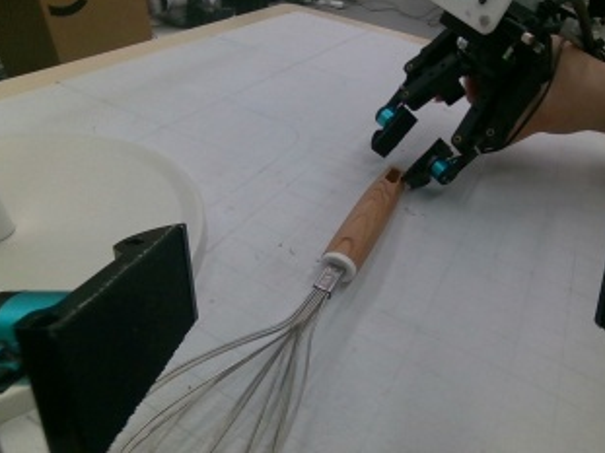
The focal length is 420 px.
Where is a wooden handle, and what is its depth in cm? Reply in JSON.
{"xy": [355, 238], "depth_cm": 23.9}
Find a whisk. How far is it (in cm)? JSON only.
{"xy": [251, 428], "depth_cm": 17.1}
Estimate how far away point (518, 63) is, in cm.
27.8
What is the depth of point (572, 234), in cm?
30.8
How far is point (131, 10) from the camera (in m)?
1.79
